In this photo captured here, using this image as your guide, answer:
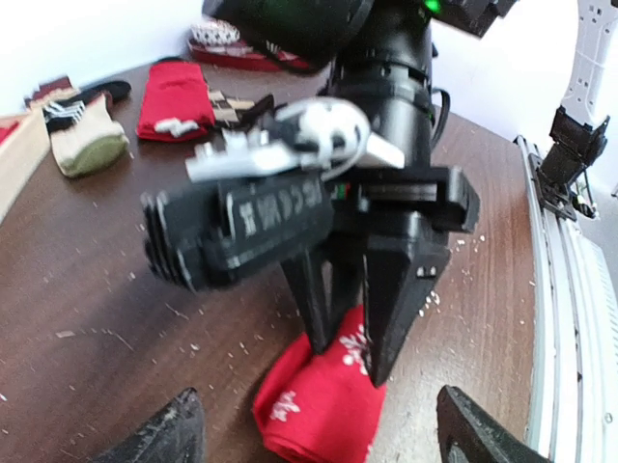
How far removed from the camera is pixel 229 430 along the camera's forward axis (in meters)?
0.143

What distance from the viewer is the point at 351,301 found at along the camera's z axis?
182mm

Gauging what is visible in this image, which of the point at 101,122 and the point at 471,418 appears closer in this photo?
the point at 471,418

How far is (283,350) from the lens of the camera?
183mm

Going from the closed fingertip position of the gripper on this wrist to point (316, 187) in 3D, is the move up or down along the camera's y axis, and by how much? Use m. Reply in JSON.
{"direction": "up", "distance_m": 0.068}

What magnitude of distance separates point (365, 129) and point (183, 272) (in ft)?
0.225

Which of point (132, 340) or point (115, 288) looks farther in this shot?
point (115, 288)

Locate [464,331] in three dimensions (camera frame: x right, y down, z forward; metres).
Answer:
(0.107, 0.066, 0.215)

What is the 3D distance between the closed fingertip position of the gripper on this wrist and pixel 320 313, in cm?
6.6

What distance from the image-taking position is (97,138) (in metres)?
0.246

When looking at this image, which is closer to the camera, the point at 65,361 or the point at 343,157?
the point at 343,157

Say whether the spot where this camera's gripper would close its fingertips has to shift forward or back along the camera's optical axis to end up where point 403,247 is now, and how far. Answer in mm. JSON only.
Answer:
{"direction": "forward", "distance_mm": 25}

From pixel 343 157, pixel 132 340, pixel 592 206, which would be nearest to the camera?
pixel 343 157

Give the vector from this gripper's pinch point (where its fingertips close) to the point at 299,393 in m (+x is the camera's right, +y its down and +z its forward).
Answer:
(-0.009, 0.015, 0.039)

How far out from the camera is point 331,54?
12.8 cm

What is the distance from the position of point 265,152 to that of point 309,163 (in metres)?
0.013

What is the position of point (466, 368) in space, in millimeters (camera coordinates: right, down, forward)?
(101, 87, 193)

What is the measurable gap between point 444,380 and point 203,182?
185 mm

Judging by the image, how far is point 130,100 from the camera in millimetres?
379

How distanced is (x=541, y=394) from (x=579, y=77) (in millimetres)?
387

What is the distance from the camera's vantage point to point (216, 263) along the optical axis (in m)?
0.073

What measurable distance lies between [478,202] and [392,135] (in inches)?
2.08

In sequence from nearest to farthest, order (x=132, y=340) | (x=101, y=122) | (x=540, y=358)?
(x=132, y=340) < (x=540, y=358) < (x=101, y=122)

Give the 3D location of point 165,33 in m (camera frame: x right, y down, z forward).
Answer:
(-0.316, -0.431, 0.528)

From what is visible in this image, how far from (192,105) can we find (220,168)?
315 millimetres

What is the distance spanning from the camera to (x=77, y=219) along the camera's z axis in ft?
0.712

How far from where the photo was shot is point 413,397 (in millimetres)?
174
